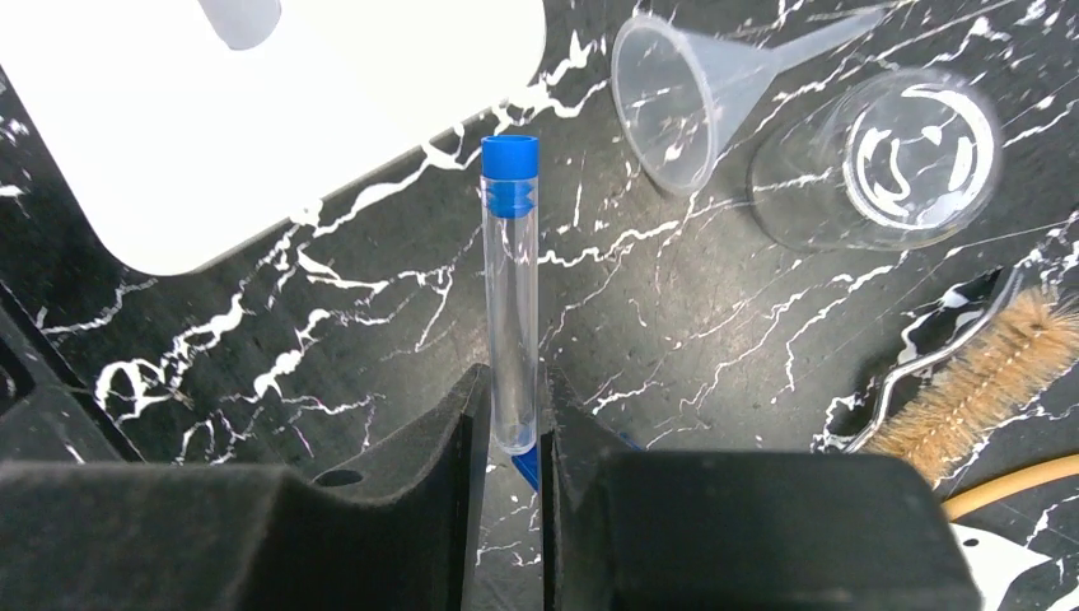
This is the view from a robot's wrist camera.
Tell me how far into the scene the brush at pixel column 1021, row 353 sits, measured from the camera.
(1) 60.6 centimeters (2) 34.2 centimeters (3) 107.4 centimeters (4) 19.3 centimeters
4
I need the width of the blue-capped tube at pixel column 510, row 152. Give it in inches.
0.5 inches.
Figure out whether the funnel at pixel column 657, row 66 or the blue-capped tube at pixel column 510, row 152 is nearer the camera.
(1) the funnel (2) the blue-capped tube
2
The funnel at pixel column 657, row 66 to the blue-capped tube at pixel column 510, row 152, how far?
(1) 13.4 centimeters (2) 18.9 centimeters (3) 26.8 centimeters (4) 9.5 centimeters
1
